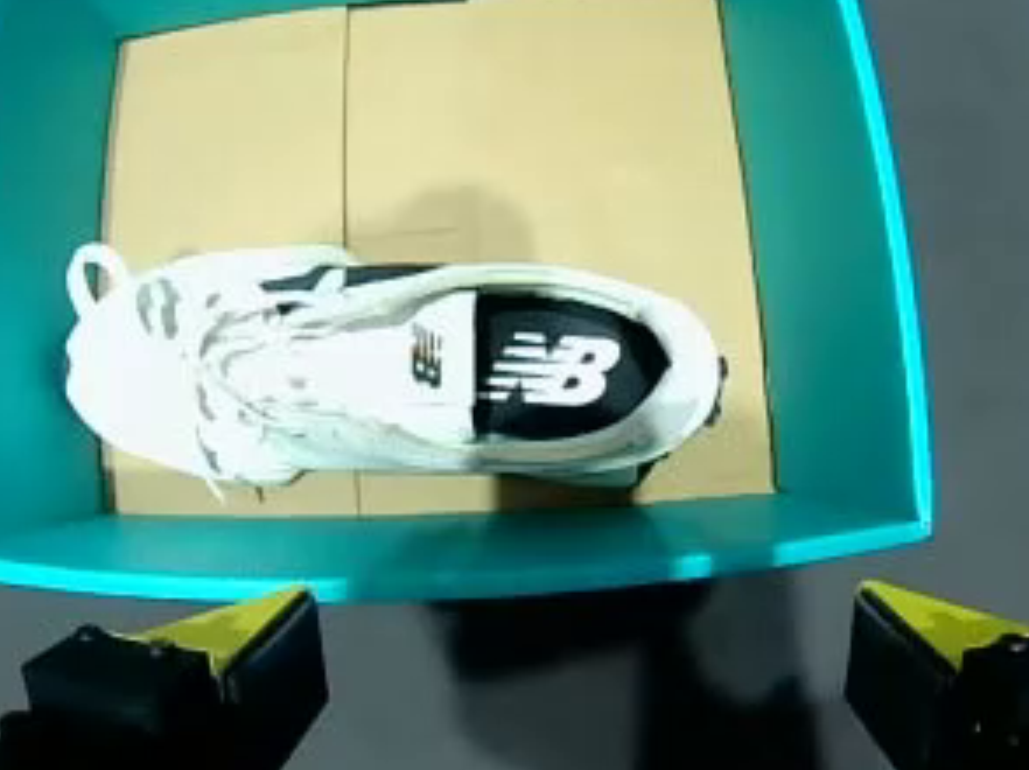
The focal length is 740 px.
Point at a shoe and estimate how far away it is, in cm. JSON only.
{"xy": [232, 365], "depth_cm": 26.3}
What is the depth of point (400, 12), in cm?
37.3
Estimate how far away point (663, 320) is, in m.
0.255
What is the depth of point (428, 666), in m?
0.343
